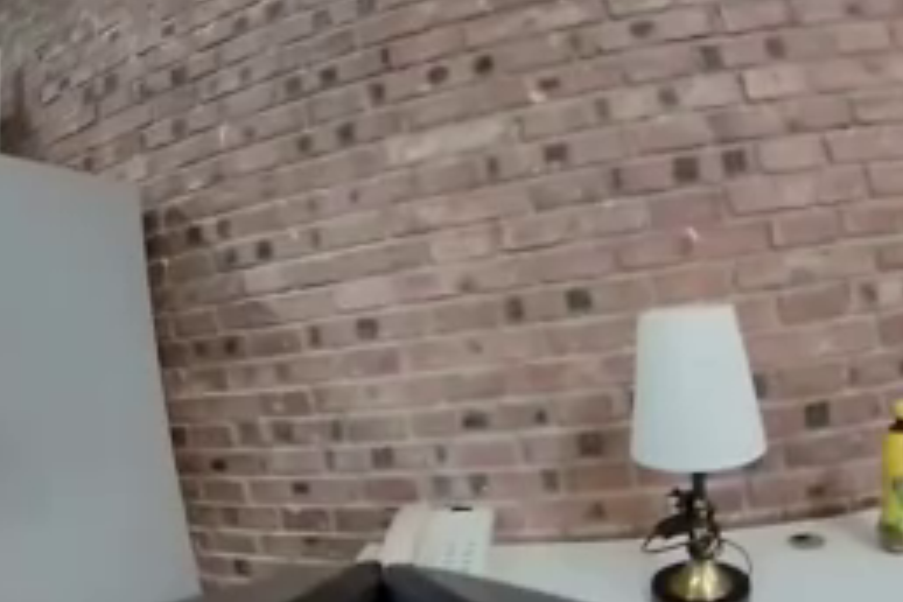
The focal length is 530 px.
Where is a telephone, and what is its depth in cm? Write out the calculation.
Position in the image: (449, 540)
Edges: (386, 539), (488, 539)
Apparent size = 488 - 386 = 102 px
Physical size ≈ 16.1 cm
Depth = focal length · physical size / apparent size = 530 · 16.1 / 102 = 83.7 cm
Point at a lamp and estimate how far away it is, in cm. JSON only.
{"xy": [701, 421], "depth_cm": 52.2}
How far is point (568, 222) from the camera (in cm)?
81.9
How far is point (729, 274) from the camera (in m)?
0.745
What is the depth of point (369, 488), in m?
0.938
